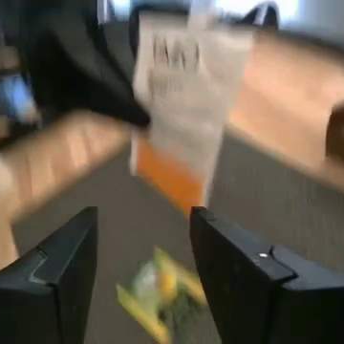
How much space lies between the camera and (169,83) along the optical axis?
0.147 metres

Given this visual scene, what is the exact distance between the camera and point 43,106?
184mm

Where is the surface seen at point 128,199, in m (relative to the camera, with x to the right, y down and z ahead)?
(-0.063, 0.039, 0.442)

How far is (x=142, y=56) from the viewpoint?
15.1cm

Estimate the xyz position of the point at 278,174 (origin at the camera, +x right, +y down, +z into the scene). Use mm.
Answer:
(127, 3, 403)

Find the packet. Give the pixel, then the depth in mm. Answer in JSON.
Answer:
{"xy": [184, 106], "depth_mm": 146}

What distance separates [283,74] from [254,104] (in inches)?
3.41

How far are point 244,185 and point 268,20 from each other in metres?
0.445

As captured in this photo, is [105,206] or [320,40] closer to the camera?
[105,206]

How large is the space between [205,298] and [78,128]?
1.446 feet

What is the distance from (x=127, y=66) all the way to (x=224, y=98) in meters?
0.071

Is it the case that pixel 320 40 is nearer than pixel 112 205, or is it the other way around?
pixel 112 205

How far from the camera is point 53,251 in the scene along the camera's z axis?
0.224ft

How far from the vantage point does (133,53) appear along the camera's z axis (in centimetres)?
18.6

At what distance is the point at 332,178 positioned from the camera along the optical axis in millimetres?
379

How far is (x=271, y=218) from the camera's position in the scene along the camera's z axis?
362 millimetres

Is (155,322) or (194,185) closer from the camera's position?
(194,185)

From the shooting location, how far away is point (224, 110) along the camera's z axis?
0.441ft
